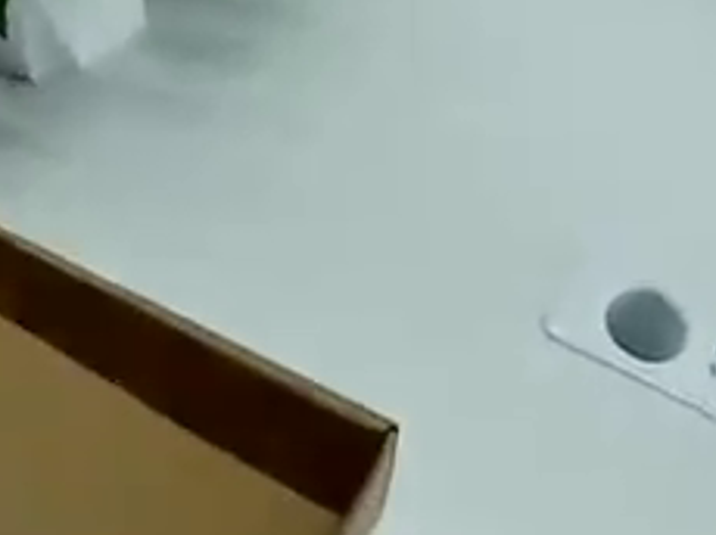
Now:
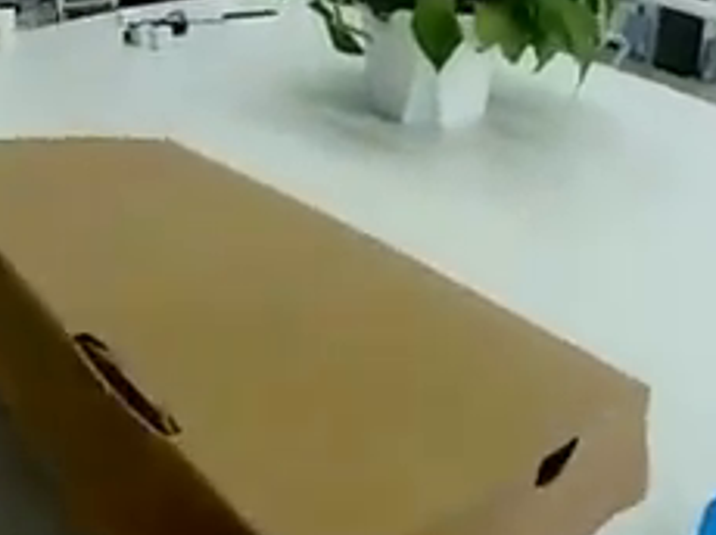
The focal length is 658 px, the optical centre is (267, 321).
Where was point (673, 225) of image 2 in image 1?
[394, 158]
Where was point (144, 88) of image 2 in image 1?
out of view
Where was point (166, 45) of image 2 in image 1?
out of view
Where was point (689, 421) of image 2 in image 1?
out of view
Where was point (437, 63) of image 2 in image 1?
out of view
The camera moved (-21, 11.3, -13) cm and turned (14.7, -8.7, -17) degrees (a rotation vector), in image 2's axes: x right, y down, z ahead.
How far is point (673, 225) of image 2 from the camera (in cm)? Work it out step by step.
Match in image 1: (394, 158)
Lens distortion: too large to triangulate
Depth by eye ≈ 47.8 cm
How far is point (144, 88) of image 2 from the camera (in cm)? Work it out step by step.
Match in image 1: out of view, so can't triangulate
Depth by eye ≈ 83.9 cm
